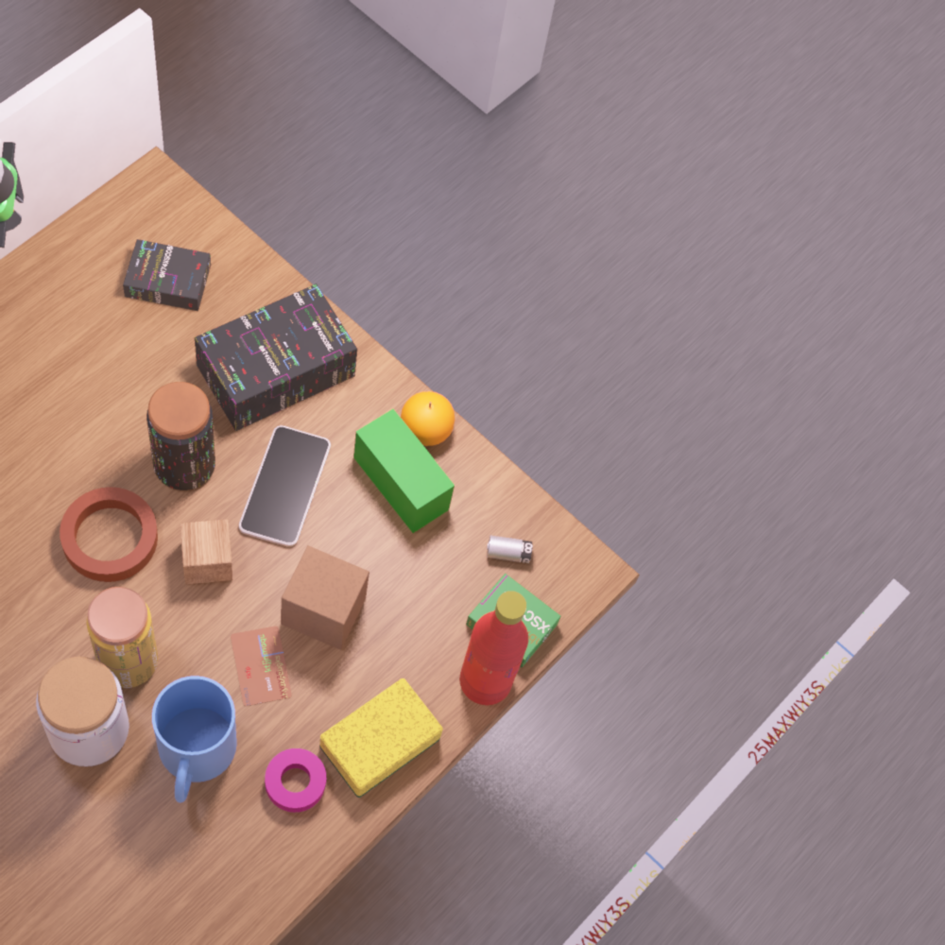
Question: I want to know how far the card at pixel x=261, y=665 is from the camera. [feet] Format: JSON
Answer: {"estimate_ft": 6}

Question: What is the depth value of the jar at pixel x=181, y=436 in feet? Format: JSON
Answer: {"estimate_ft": 6}

Question: From where this photo was taken, how far away is the sponge at pixel x=380, y=737 in feet? Format: JSON
Answer: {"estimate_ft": 6}

Question: The box at pixel x=324, y=597 — depth in feet? Format: JSON
Answer: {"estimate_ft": 6}

Question: The point at x=609, y=78 or the point at x=179, y=411: which one is farther away from the camera? Format: JSON
Answer: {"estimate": "point at x=609, y=78"}

Question: Work out which of the point at x=346, y=656 and the point at x=335, y=292 is closer to the camera. Format: JSON
Answer: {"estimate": "point at x=346, y=656"}

Question: The point at x=426, y=803 nearer to the lens than the point at x=309, y=617? Format: JSON
Answer: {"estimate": false}

